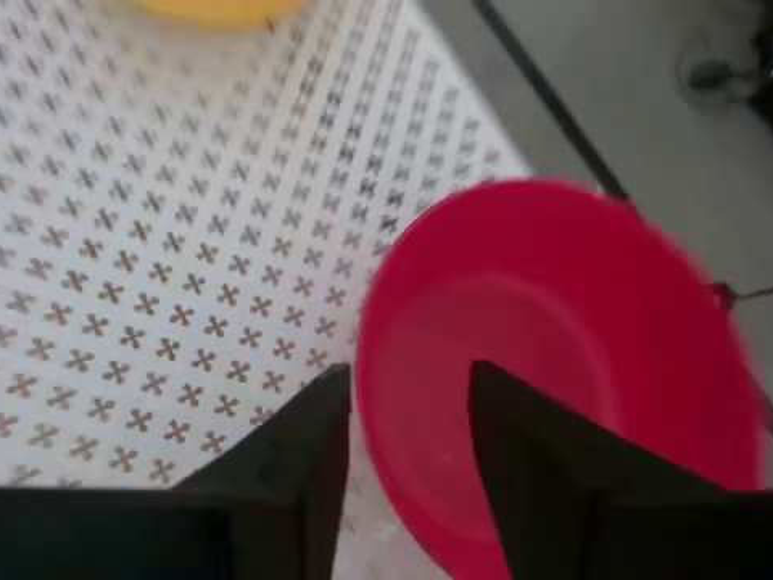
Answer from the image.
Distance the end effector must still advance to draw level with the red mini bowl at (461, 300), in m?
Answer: 0.07 metres.
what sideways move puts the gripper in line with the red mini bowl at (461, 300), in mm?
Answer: 24 millimetres to the right.
